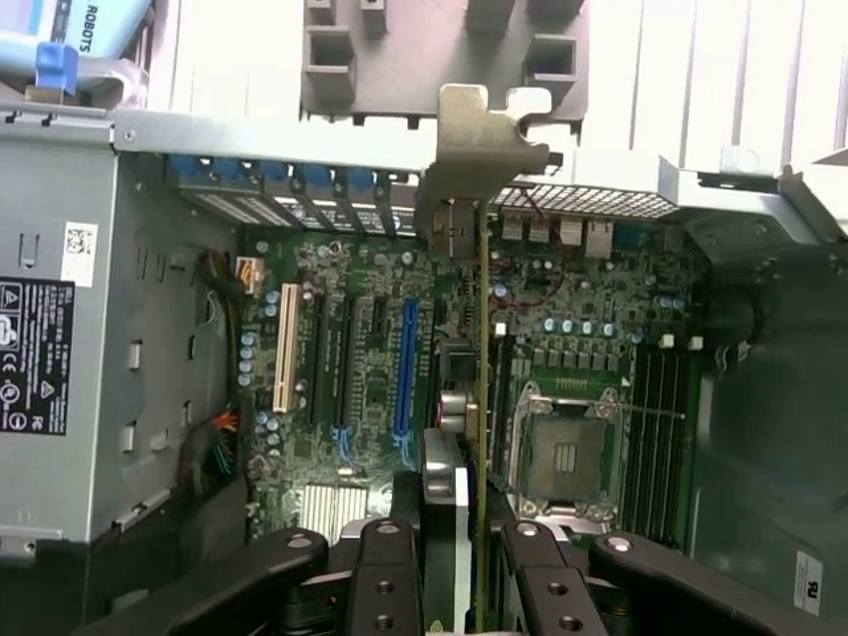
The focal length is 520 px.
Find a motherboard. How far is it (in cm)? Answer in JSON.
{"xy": [361, 354], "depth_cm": 36.1}
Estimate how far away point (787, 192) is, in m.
0.228
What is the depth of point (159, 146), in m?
0.210
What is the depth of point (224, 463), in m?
0.330
